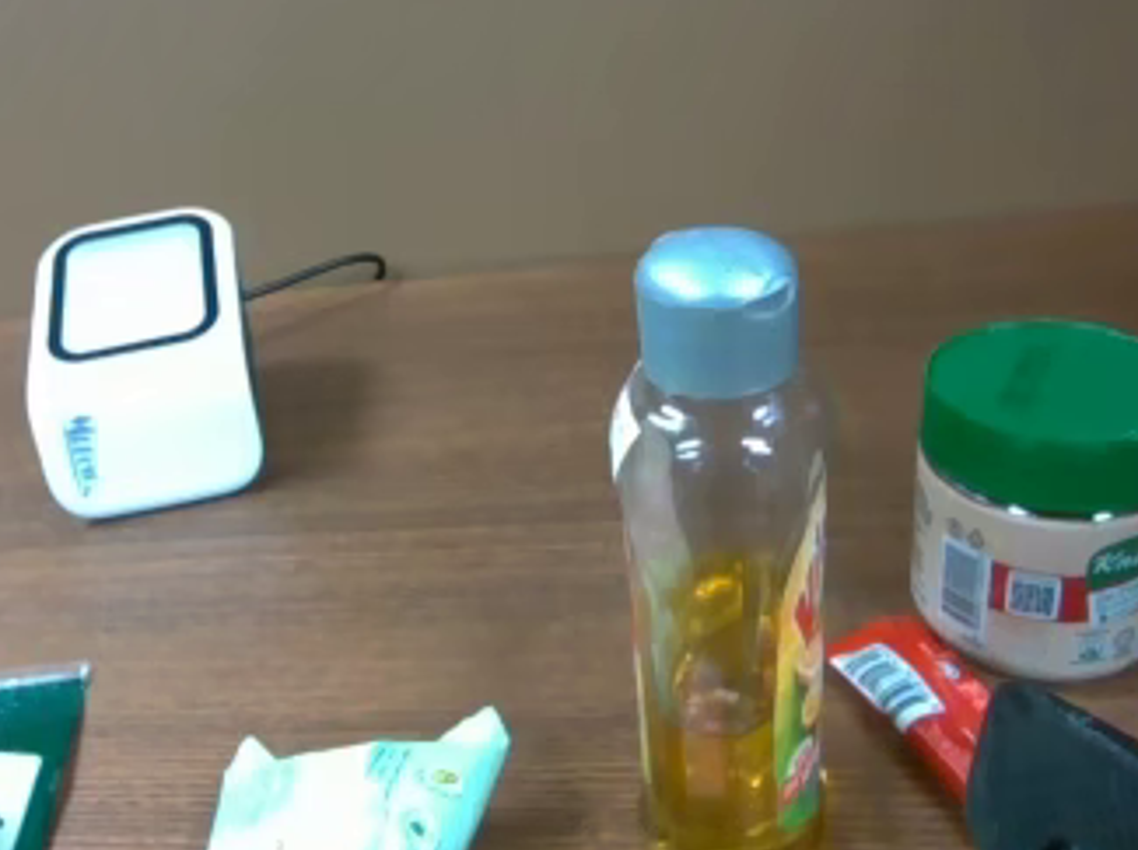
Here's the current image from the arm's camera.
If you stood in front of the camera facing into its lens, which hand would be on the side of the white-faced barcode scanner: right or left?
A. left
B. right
B
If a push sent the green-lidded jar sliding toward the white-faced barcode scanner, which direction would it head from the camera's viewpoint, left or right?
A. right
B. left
B
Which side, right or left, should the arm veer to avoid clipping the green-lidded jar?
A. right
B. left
B
